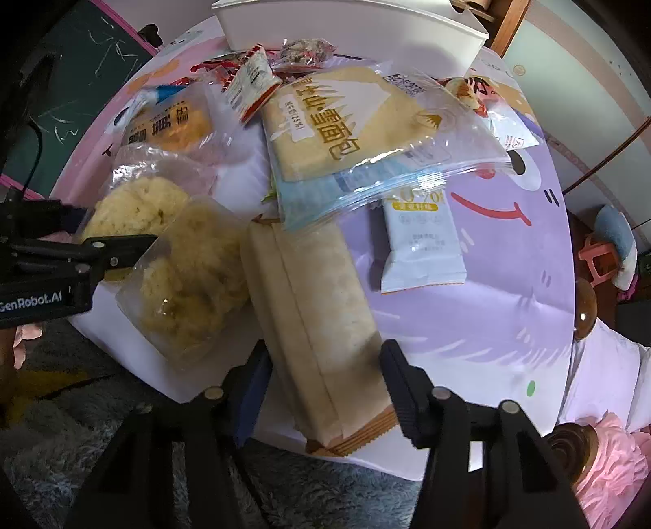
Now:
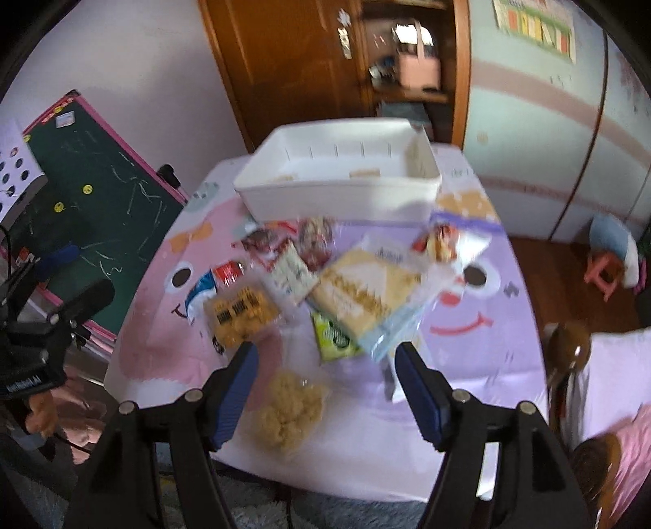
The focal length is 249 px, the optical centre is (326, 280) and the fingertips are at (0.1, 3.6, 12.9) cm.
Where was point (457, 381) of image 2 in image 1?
[483, 285]
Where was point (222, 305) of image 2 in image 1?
[142, 125]
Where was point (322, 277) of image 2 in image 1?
[287, 86]
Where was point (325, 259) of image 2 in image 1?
[306, 72]
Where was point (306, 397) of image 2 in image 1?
[226, 251]
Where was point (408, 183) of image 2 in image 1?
[445, 20]
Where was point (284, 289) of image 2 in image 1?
[232, 103]
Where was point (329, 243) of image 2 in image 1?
[320, 61]
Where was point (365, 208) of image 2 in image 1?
[377, 39]
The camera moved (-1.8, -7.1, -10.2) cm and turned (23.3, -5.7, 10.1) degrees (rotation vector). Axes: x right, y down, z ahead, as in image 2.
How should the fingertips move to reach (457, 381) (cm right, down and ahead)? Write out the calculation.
Same point in image 1: (483, 285)
Lens distortion: too large to triangulate
Depth by eye ~ 22.7 cm
Right of the camera ~ 14.2 cm
Down from the camera ~ 11.0 cm
Offset = (right, down, depth) - fingertips = (14.2, 11.0, 22.7) - (0.1, 3.6, 12.9) = (14.1, 7.4, 9.8) cm
Would the fingertips close on that exact spot? no
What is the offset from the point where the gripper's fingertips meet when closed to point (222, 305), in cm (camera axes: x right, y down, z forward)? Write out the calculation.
Same point in image 1: (142, 125)
Lens distortion: too large to triangulate
Depth by eye ~ 28.2 cm
Right of the camera ~ -12.6 cm
Down from the camera ~ 3.1 cm
Offset = (right, down, depth) - fingertips = (-12.6, 3.1, 28.2) - (0.1, 3.6, 12.9) = (-12.7, -0.5, 15.3) cm
Would the fingertips close on that exact spot? no
